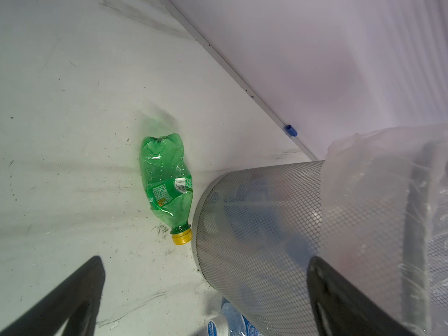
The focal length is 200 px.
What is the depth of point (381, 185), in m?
0.139
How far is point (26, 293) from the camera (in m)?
0.227
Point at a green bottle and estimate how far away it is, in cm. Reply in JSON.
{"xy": [166, 177], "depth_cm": 29.8}
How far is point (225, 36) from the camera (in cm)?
39.5
